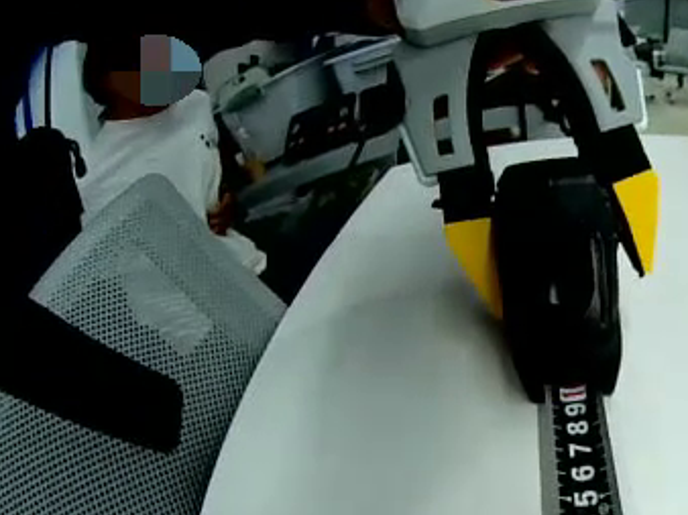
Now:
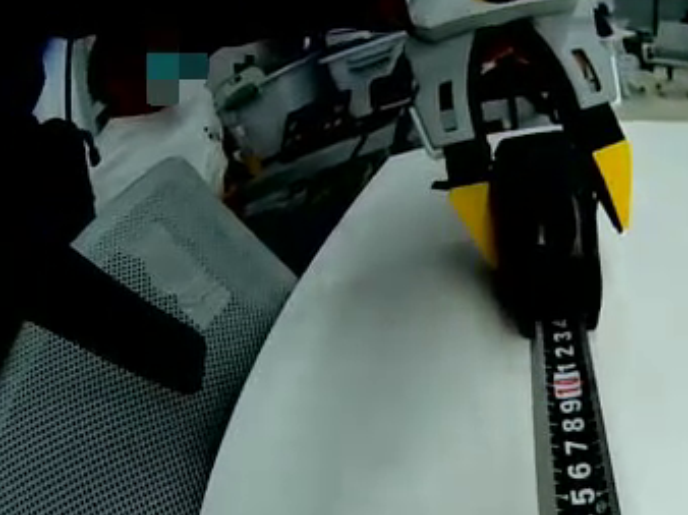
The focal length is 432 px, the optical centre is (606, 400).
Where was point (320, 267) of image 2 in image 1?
[308, 299]
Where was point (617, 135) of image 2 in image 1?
[643, 163]
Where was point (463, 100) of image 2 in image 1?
[461, 117]
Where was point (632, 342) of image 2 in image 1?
[653, 407]
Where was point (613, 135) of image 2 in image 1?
[638, 163]
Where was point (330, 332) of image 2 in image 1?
[319, 377]
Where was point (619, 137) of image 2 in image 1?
[645, 166]
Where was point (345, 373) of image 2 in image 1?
[334, 428]
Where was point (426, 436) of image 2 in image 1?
[424, 514]
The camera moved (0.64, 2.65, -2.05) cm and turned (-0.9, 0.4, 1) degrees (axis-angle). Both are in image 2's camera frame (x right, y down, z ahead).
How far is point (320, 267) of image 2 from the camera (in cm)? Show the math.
Match in image 1: (308, 299)
Lens distortion: too large to triangulate
Estimated depth ≈ 25.9 cm
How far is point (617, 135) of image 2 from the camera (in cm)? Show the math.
Match in image 1: (643, 163)
Lens distortion: too large to triangulate
Estimated depth ≈ 18.3 cm
